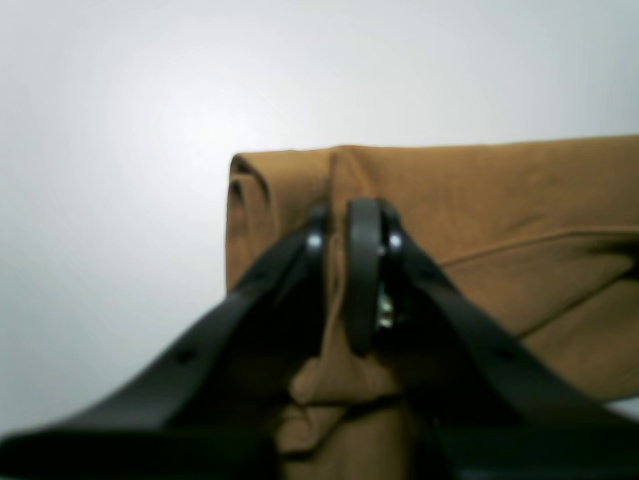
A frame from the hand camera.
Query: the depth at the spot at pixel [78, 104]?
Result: 157mm
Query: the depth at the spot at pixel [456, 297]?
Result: 78mm
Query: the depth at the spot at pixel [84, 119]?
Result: 157mm
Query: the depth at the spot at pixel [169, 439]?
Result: 42mm
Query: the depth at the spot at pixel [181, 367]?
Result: 63mm
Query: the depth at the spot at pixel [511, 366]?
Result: 58mm
